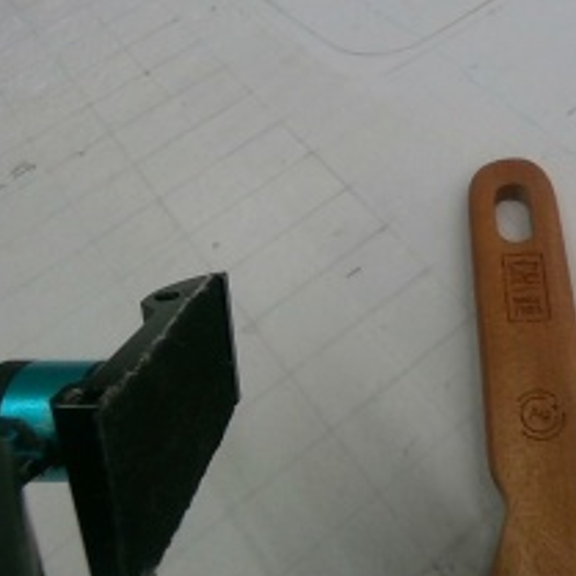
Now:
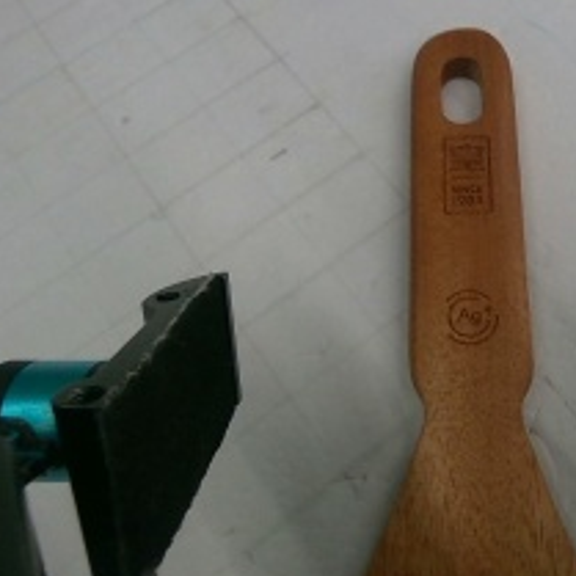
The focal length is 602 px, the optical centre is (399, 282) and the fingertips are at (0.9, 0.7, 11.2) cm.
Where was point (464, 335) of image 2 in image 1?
[536, 432]
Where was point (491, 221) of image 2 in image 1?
[551, 328]
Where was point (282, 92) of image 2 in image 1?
[352, 217]
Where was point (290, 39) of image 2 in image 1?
[357, 171]
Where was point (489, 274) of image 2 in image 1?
[553, 375]
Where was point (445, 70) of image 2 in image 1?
[496, 195]
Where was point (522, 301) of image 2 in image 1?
out of view
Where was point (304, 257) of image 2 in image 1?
[382, 364]
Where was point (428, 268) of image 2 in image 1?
[498, 371]
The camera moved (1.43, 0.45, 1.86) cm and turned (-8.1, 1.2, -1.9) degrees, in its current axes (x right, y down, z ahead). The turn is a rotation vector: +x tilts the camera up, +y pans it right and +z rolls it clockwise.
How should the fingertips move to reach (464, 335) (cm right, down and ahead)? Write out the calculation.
Match in image 1: (536, 432)
Lens distortion: small
With the camera's turn undone = (536, 432) rotated by (8.1, -1.2, 1.9) degrees = (516, 348)
Parallax in x = 516 − 464 = 52 px
Pixels from centre = 516 − 399 = 117 px
Depth = (focal length × move right − pixels from centre × move ahead) ÷ parallax = (602 × 1.43 − 117 × 1.86) ÷ 52 = (860.86 − 217.62) ÷ 52 = 643.24 ÷ 52 = 12.4 cm
Right of the camera = (x − centre x) × depth ÷ focal length = (464 − 399) × 12.4 ÷ 602 = 1.3 cm
Down from the camera = (y − centre y) × depth ÷ focal length = (335 − 282) × 12.4 ÷ 602 = 1.1 cm
Offset = (right, down, depth) − fingertips = (1.3, 1.1, 12.4) − (0.9, 0.7, 11.2) = (0.4, 0.4, 1.2) cm
Between the fingers? maybe
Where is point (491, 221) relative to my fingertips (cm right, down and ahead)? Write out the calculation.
Match in image 1: (551, 328)
Lens distortion: small
With the camera's turn undone = (551, 328) rotated by (8.1, -1.2, 1.9) degrees = (537, 248)
Parallax in x = 537 − 491 = 46 px
Pixels from centre = 537 − 399 = 138 px
Depth = (focal length × move right − pixels from centre × move ahead) ÷ parallax = (602 × 1.43 − 138 × 1.86) ÷ 46 = (860.86 − 256.68) ÷ 46 = 604.18 ÷ 46 = 13.1 cm
Right of the camera = (x − centre x) × depth ÷ focal length = (491 − 399) × 13.1 ÷ 602 = 2.0 cm
Down from the camera = (y − centre y) × depth ÷ focal length = (221 − 282) × 13.1 ÷ 602 = -1.3 cm
Offset = (right, down, depth) − fingertips = (2.0, -1.3, 13.1) − (0.9, 0.7, 11.2) = (1.1, -2.0, 1.9) cm
Between the fingers? no
